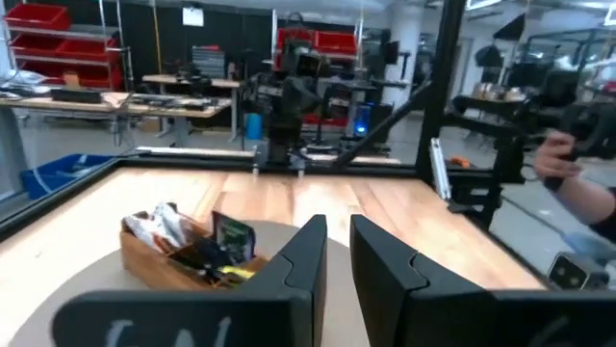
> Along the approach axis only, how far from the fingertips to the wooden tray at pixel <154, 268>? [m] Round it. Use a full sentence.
The approach-axis offset between the TCP and the wooden tray at pixel <154, 268> is 0.18 metres.
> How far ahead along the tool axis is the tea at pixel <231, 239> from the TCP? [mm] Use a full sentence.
The axial distance from the jaws to the tea at pixel <231, 239> is 207 millimetres.
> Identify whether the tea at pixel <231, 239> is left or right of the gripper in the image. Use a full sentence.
The tea at pixel <231, 239> lies to the gripper's left.
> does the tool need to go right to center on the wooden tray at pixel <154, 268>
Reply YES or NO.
NO.
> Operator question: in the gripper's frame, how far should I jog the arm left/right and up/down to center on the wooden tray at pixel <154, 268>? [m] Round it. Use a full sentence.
Aligning the claw with the wooden tray at pixel <154, 268> in the gripper's own frame takes 0.18 metres to the left and 0.15 metres down.
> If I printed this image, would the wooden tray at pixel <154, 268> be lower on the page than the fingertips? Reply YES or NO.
YES.
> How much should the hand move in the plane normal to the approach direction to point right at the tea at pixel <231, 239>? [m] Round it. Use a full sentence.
Aligning the claw with the tea at pixel <231, 239> in gripper coordinates takes 0.10 metres to the left and 0.13 metres down.
